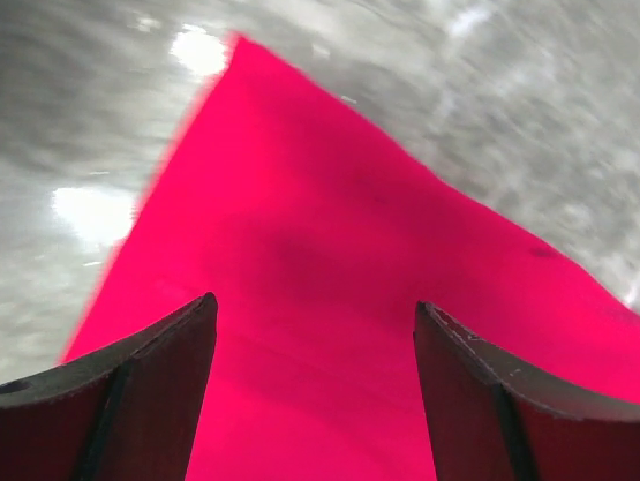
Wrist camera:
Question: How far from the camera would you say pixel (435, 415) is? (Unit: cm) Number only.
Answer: 11.8

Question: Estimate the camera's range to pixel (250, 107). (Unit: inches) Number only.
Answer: 7.2

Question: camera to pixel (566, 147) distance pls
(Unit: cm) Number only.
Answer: 19.7

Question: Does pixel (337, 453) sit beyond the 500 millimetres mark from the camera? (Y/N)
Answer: N

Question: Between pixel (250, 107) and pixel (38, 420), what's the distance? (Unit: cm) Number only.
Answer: 14.4

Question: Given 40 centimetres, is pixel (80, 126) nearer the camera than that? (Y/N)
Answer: Y

